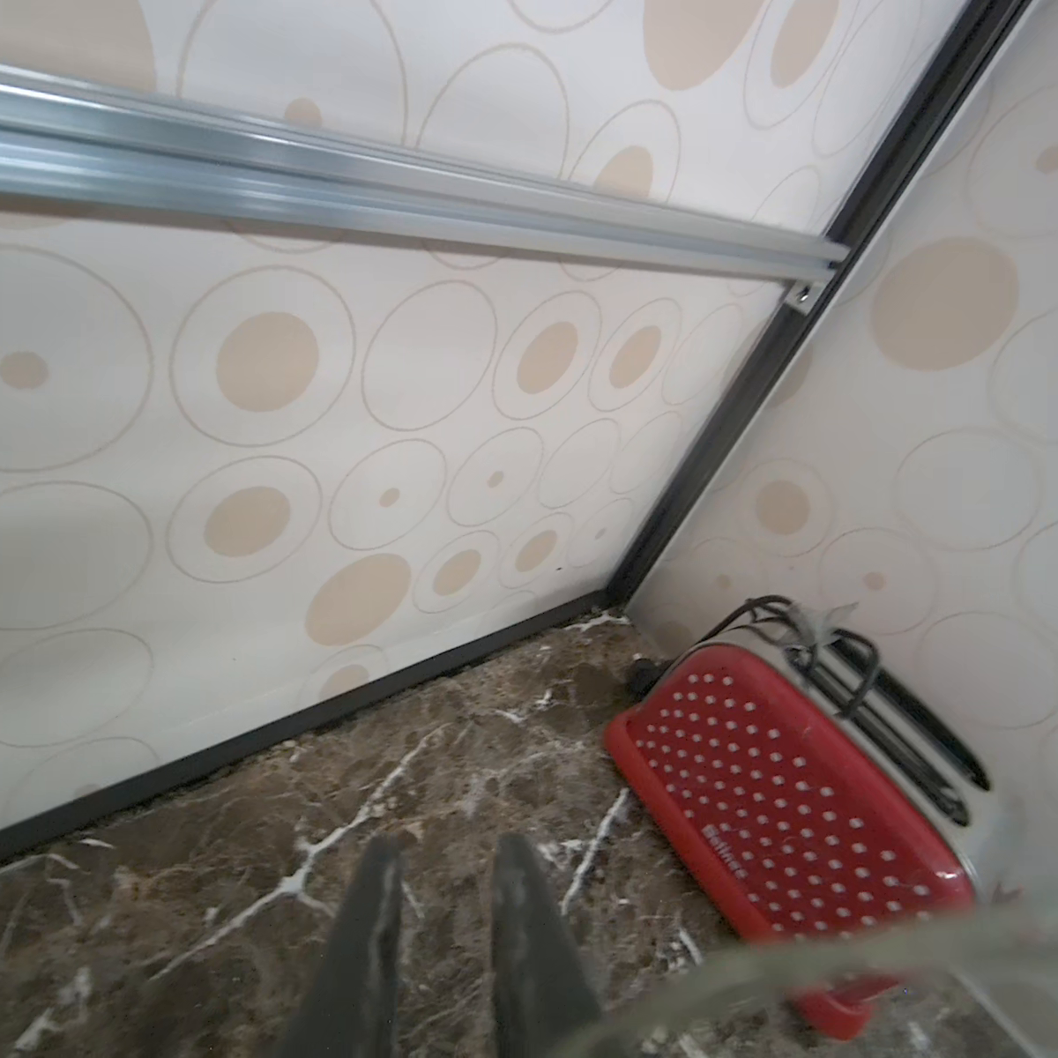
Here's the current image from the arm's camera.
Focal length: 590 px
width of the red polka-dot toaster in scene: 231 mm
